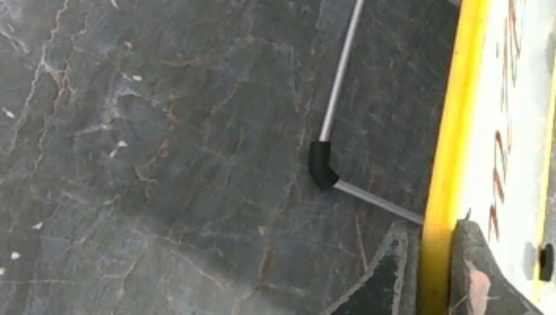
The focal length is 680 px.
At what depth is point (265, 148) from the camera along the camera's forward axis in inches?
13.73

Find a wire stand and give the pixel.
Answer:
(345, 57)

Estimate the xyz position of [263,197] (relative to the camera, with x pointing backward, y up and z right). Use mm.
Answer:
(-343, -20, -5)

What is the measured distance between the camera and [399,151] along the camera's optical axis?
389 mm

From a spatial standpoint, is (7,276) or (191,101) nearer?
(7,276)

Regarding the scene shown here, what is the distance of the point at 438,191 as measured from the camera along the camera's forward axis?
0.457ft

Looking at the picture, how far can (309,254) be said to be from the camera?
34.8 cm

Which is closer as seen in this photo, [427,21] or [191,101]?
[191,101]

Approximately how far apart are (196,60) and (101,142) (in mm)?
60

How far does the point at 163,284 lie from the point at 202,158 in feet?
0.20

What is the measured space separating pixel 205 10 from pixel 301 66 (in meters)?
0.06

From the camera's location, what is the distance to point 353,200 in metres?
0.37

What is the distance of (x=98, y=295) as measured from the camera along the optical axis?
0.30 m

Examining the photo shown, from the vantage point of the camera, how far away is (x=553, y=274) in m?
0.43

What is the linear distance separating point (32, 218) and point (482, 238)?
0.704 feet

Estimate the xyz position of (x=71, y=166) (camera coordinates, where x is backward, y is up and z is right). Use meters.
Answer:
(-0.306, -0.003, -0.081)

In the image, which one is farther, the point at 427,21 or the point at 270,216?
the point at 427,21

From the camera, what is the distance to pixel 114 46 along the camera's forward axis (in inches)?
12.79
